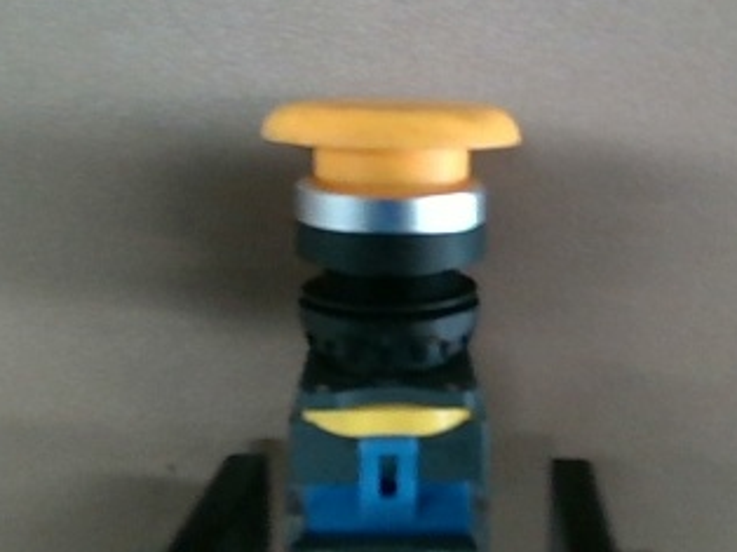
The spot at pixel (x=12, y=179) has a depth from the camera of 15.9 centimeters.
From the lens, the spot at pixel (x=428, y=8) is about 15.1 centimeters away.
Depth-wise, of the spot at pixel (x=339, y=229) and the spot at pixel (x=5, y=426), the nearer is the spot at pixel (x=339, y=229).
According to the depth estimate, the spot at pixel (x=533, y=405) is 16.6 centimeters from the camera.
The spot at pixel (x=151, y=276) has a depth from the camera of 16.2 centimeters.
